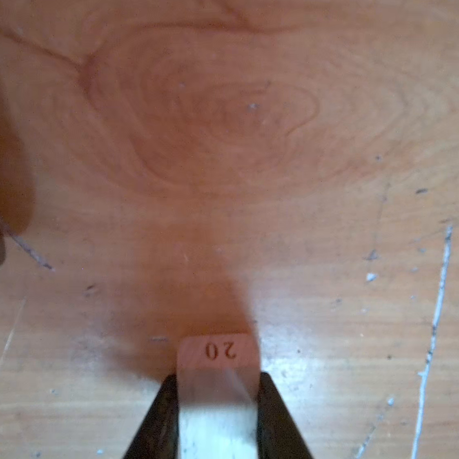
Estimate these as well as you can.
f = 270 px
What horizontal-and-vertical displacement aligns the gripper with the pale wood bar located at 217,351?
Left by 0.0 inches, up by 0.7 inches.

